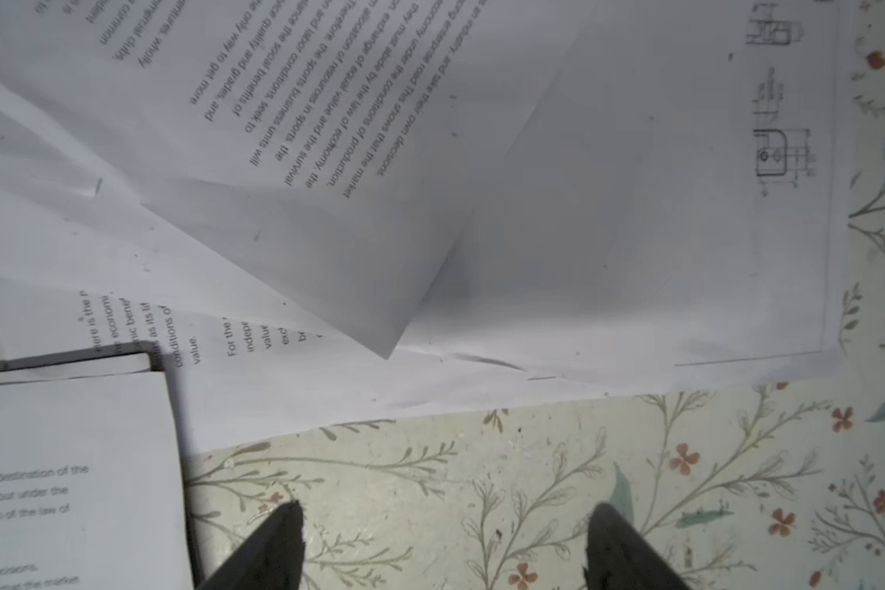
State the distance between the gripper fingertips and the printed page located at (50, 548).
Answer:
Approximately 15.0 centimetres.
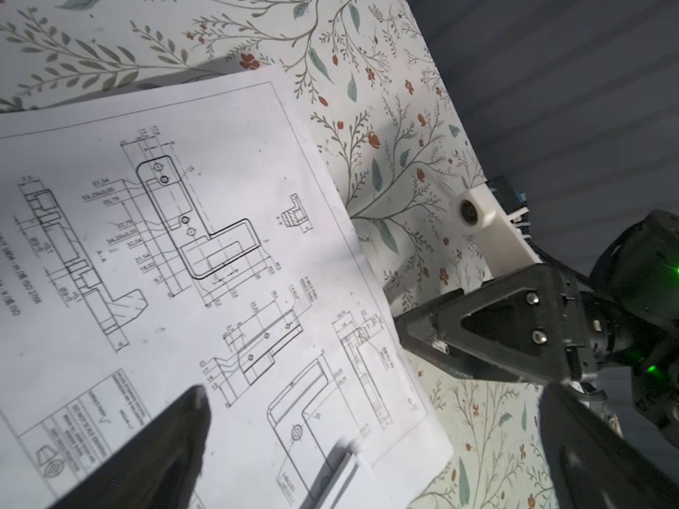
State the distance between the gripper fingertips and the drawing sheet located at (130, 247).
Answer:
Approximately 13.9 centimetres.
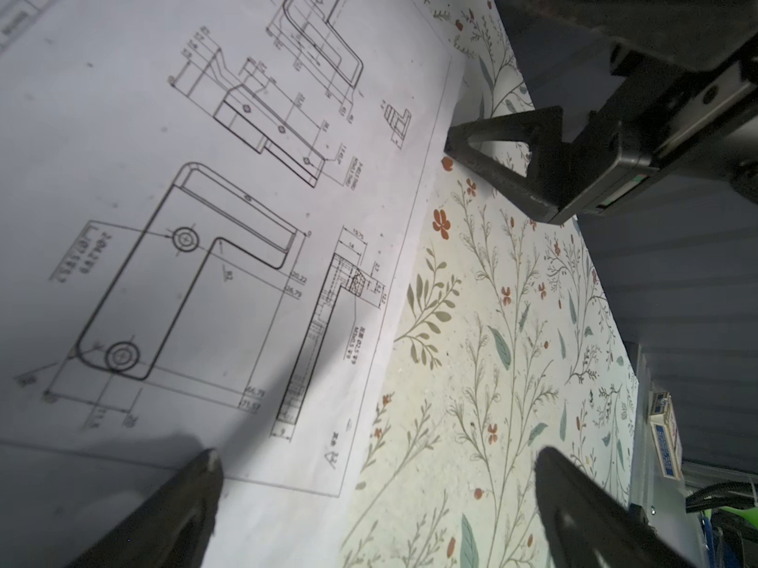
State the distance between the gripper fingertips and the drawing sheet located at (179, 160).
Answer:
Approximately 10.7 centimetres.
